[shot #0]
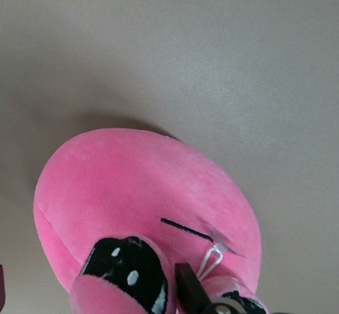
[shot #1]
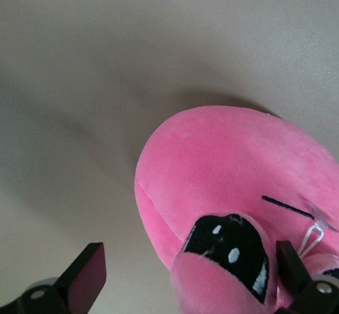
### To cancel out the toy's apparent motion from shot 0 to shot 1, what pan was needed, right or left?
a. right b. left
a. right

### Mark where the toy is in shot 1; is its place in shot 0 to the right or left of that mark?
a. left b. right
a. left

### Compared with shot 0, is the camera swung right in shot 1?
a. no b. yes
a. no

